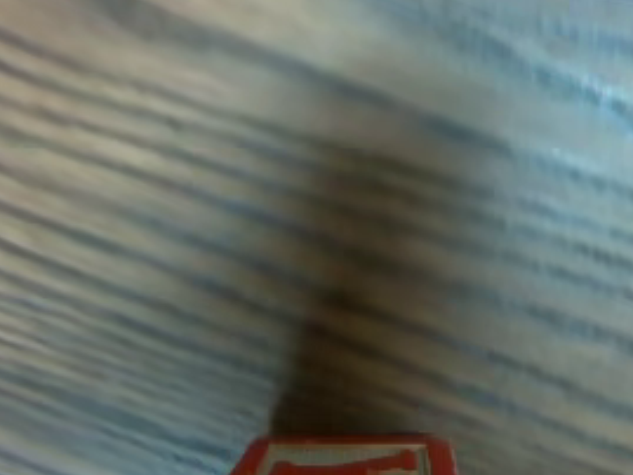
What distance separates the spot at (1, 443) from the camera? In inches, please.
4.9 in

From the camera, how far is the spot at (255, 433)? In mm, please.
119 mm

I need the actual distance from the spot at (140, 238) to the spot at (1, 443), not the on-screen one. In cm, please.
4.1 cm

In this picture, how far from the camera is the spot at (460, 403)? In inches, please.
4.5 in

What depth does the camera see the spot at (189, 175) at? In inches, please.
4.7 in

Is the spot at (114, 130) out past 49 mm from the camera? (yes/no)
yes

